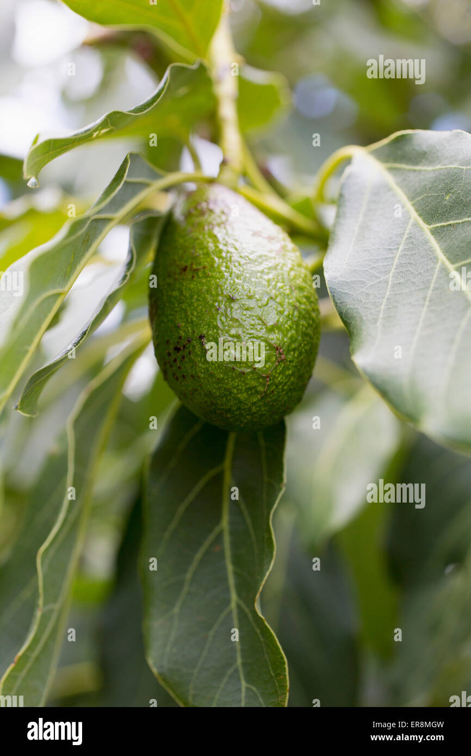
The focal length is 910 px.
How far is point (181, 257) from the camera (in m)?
0.354
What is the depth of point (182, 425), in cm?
41.2
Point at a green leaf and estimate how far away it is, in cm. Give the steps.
Pixel: (212, 564)
Opposite edges: (210, 426), (215, 705)
Size in the image = sqrt((215 - 210)**2 + (705 - 426)**2) = 279 px
Actual size ~ 12.1 cm
Depth = focal length * actual size / size in the image = 910 * 12.1 / 279 = 39.5 cm
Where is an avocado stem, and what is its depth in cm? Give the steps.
Pixel: (226, 103)
Opposite edges: (223, 12), (232, 187)
Size in the image = sqrt((232 - 223)**2 + (187 - 12)**2) = 175 px
Actual size ~ 8.5 cm
Depth = focal length * actual size / size in the image = 910 * 8.5 / 175 = 44.2 cm
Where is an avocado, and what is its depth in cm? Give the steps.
Pixel: (231, 312)
Opposite edges: (206, 185), (254, 430)
Size in the image = sqrt((254 - 206)**2 + (430 - 185)**2) = 250 px
Actual size ~ 9.3 cm
Depth = focal length * actual size / size in the image = 910 * 9.3 / 250 = 33.9 cm
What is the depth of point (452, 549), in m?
0.567
